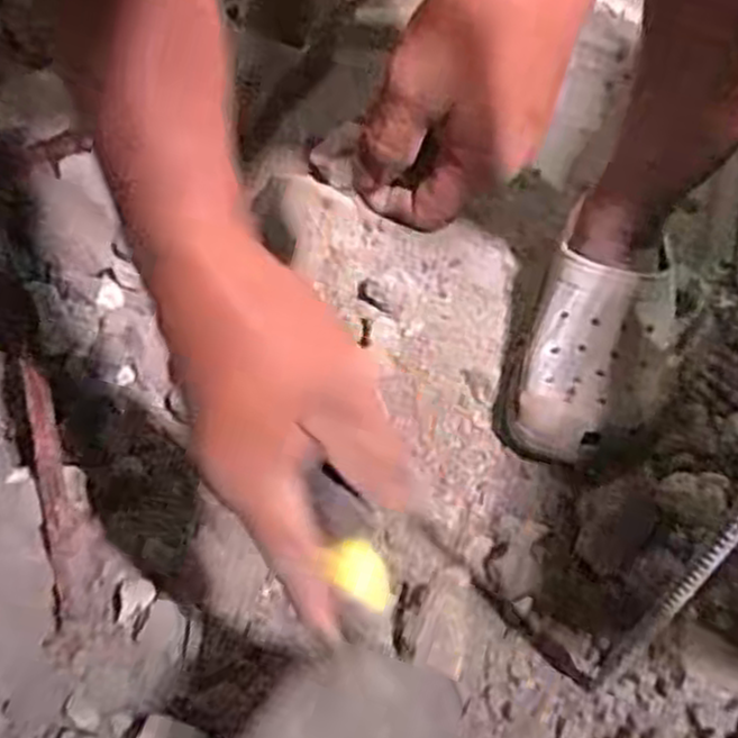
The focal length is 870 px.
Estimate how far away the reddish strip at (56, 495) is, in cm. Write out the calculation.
Edges: (32, 360), (76, 627)
Physical size: about 16.3 cm
Size in the image = sqrt((76 - 32)^2 + (627 - 360)^2) = 271 px
Distance = focal length * physical size / size in the image = 870 * 16.3 / 271 = 52.3 cm
